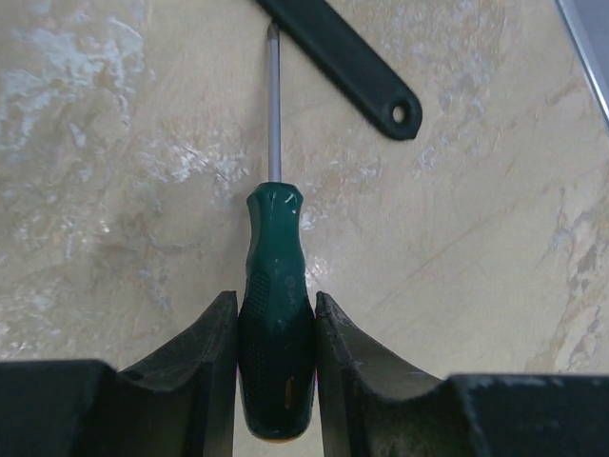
### How far away from the viewer does pixel 76,25 sit?
Options: 14.9 centimeters | 10.2 centimeters | 21.5 centimeters
14.9 centimeters

### distance from camera to pixel 233,127?
Options: 17.2 centimeters | 32.2 centimeters
17.2 centimeters

### What's the camera depth reading for pixel 544,153?
Options: 13.1 centimeters | 23.5 centimeters
23.5 centimeters

### Kindly provide the distance between pixel 387,319 and pixel 209,357.
Options: 13.7 centimeters | 22.5 centimeters
13.7 centimeters

### need distance pixel 2,393 to pixel 76,25
Options: 119.0 centimeters | 15.9 centimeters | 60.8 centimeters | 31.1 centimeters
15.9 centimeters

### Let me know the depth of pixel 2,393.
Options: 1.8 centimeters | 3.1 centimeters | 1.0 centimeters | 5.4 centimeters
3.1 centimeters

